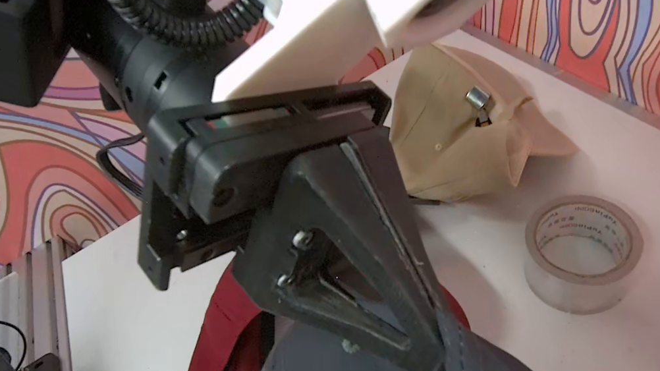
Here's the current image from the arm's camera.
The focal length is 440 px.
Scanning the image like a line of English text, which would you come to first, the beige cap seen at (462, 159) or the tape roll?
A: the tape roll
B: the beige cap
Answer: B
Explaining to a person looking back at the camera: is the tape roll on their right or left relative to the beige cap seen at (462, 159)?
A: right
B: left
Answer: B
